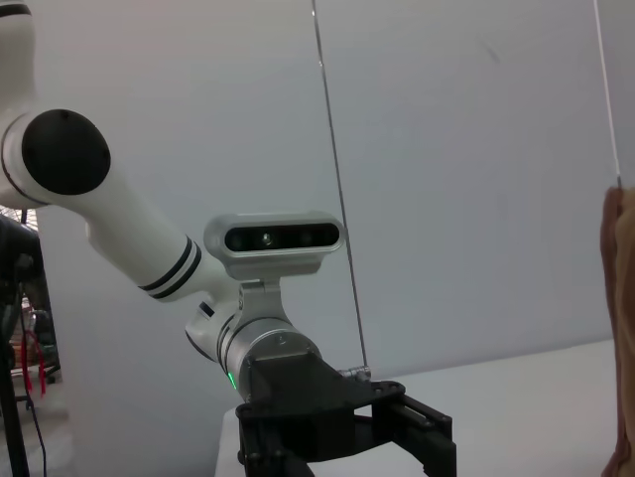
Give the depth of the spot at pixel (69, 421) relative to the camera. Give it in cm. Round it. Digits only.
79
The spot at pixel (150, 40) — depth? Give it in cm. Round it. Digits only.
78
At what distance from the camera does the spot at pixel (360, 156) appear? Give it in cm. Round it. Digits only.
83
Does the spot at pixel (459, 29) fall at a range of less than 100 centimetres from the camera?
yes
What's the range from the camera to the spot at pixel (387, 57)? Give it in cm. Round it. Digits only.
82
